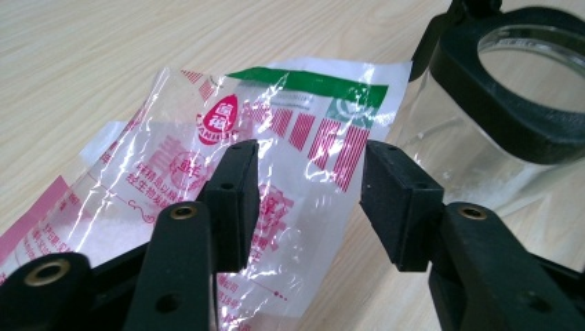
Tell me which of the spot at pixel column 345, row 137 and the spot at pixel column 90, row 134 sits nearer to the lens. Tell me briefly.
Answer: It looks like the spot at pixel column 345, row 137 is nearer.
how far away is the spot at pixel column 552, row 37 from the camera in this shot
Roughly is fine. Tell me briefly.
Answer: I'd estimate 140 millimeters.
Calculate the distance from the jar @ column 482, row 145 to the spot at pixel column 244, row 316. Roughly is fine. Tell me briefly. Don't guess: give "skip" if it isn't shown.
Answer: Looks like 128 millimeters.
